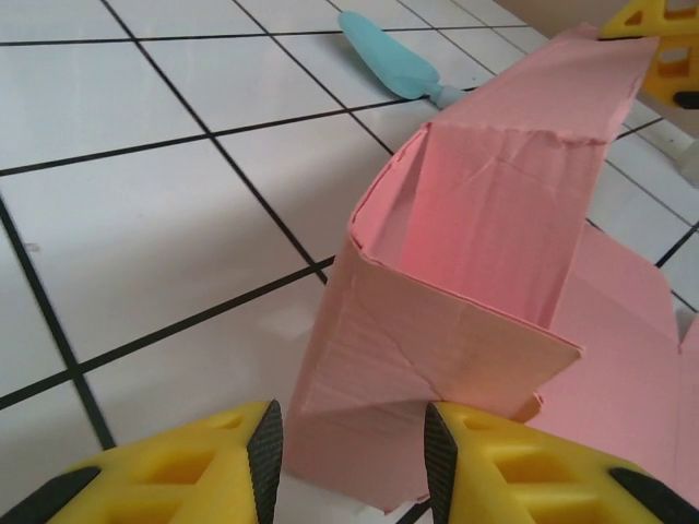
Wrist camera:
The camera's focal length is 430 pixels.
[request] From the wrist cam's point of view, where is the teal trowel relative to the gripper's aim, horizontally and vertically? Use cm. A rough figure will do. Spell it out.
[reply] Right by four centimetres, up by six centimetres.
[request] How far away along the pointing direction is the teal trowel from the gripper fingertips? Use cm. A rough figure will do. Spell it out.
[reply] Twenty-nine centimetres.
